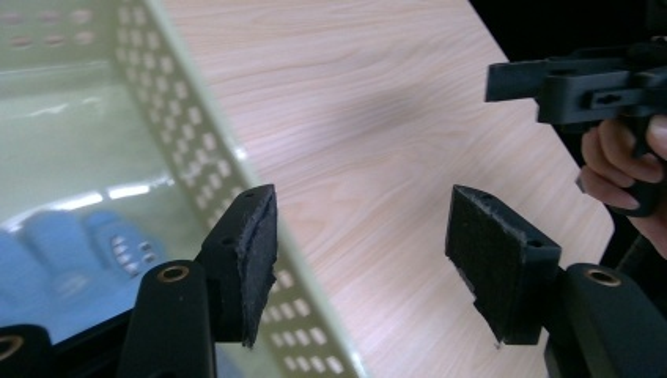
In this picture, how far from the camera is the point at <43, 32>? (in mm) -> 187 millimeters.
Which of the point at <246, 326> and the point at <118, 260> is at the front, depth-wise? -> The point at <246, 326>.
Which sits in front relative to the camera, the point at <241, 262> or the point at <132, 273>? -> The point at <241, 262>.
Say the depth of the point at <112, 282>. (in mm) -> 173 millimeters.
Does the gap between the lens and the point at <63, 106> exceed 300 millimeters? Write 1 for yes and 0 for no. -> 0
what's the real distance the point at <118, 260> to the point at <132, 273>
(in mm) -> 10 millimeters.
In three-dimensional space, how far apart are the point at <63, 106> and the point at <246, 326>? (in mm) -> 210 millimeters.
